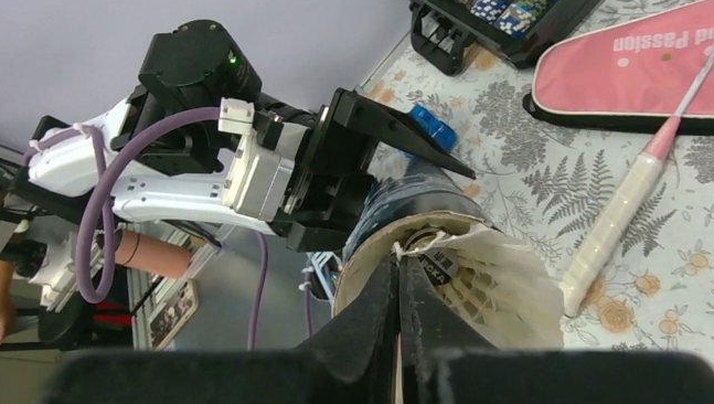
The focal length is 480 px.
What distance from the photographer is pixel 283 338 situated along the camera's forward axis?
68.8cm

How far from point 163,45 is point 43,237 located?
1.236m

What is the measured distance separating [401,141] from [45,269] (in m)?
1.305

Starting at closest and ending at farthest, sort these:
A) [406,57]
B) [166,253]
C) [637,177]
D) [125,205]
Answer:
[637,177] → [125,205] → [406,57] → [166,253]

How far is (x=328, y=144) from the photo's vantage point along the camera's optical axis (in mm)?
335

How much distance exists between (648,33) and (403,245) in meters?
0.451

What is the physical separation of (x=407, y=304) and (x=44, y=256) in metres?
1.483

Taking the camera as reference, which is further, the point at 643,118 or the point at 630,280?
the point at 643,118

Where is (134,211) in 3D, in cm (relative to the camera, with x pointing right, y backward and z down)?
(-25.4, -57.3, 1.1)

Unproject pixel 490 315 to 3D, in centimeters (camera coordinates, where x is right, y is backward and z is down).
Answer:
(4.5, -15.6, 3.8)

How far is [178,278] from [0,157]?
362mm

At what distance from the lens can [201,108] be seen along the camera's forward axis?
1.053 ft

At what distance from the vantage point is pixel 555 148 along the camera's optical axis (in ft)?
1.641

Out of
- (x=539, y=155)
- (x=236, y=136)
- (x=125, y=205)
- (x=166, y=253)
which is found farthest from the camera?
(x=166, y=253)

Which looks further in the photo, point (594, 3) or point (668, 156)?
point (594, 3)

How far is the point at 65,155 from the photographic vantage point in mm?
491

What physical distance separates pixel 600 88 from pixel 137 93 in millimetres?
442

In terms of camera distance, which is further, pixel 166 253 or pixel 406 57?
pixel 166 253

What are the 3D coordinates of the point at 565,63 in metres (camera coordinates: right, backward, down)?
(0.229, -0.504, -0.152)

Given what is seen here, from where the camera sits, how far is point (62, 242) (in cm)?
134.6

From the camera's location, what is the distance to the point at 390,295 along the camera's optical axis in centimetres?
10.7

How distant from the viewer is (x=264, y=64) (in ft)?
2.604

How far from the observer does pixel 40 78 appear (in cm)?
68.9
